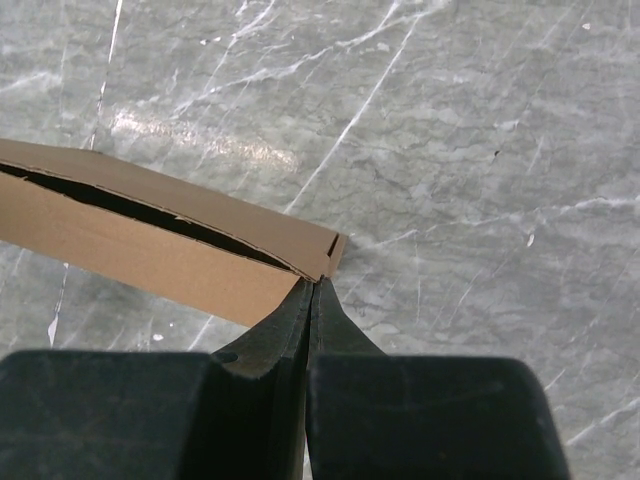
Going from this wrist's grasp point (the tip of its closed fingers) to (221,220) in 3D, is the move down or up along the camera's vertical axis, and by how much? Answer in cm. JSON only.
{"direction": "up", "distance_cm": 2.7}

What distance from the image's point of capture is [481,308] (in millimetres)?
289

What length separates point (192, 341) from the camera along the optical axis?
0.30 m

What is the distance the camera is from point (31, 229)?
17.6 centimetres

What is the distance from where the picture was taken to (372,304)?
0.964 feet

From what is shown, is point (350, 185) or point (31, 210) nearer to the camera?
point (31, 210)

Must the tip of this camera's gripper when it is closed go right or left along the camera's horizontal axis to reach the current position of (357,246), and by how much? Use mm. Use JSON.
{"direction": "right", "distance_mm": 27}

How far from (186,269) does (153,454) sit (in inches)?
5.87

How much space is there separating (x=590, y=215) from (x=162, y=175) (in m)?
0.30

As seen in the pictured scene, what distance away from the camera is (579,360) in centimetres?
28.6

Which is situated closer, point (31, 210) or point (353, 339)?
point (353, 339)

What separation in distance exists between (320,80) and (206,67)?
0.09m

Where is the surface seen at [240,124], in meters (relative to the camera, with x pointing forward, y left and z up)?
(0.291, 0.065, 0.084)

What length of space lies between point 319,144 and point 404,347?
0.16m

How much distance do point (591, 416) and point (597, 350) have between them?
0.05 m

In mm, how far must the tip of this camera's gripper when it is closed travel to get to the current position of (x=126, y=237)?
87

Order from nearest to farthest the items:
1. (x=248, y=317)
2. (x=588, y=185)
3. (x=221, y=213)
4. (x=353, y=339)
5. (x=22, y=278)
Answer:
(x=353, y=339)
(x=248, y=317)
(x=221, y=213)
(x=588, y=185)
(x=22, y=278)

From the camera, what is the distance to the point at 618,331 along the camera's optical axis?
11.16 inches

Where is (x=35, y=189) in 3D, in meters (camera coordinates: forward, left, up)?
(0.174, 0.131, 0.022)

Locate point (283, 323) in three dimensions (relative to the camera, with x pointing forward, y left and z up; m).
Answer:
(0.097, 0.011, -0.021)

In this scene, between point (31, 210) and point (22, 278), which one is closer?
point (31, 210)

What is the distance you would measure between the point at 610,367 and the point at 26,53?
499mm

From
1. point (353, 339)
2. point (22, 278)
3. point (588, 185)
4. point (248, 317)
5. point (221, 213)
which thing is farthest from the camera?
point (22, 278)

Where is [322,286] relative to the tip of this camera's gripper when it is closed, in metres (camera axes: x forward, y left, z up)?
(-0.017, -0.004, 0.002)

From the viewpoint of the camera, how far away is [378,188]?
11.33 inches

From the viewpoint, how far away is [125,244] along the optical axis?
0.17 m

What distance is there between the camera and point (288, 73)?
28.7 centimetres
